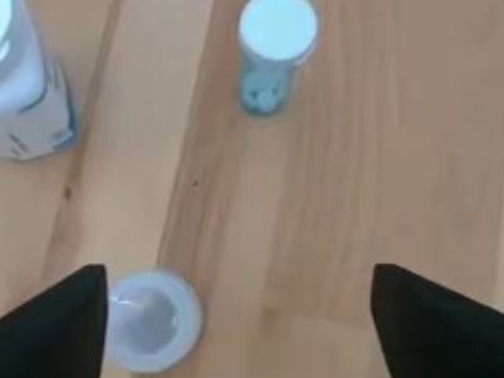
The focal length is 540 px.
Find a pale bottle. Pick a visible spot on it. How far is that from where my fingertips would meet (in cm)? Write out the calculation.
Where the fingertips would meet: at (238, 289), depth ≈ 11.0 cm
Pale bottle: at (153, 319), depth ≈ 17.0 cm
Forward = object depth - fingertip depth = 17.0 - 11.0 = 6.0 cm
Right of the fingertips ≈ -2.1 cm
Down from the fingertips ≈ 2.0 cm
Total distance = √(forward² + right² + down²) = √(6.0² + (-2.1)² + 2.0²) = 6.7 cm
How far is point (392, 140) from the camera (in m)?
0.235
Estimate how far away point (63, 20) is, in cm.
25.0
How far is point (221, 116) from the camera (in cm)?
23.9
